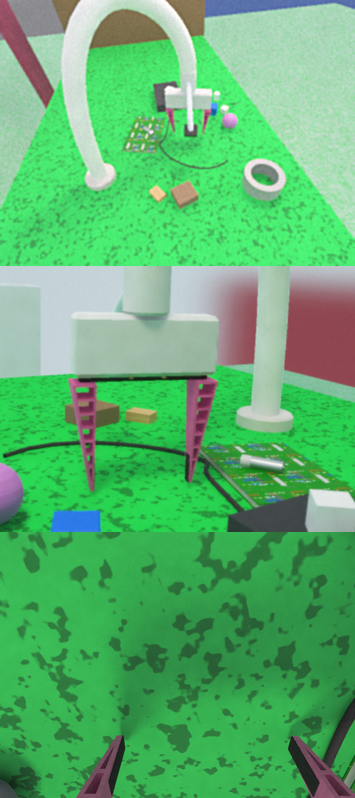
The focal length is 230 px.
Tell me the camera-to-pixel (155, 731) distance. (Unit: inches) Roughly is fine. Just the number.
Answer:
6
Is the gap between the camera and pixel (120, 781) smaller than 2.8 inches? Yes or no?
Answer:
no
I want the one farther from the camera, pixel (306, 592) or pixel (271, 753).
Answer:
pixel (271, 753)
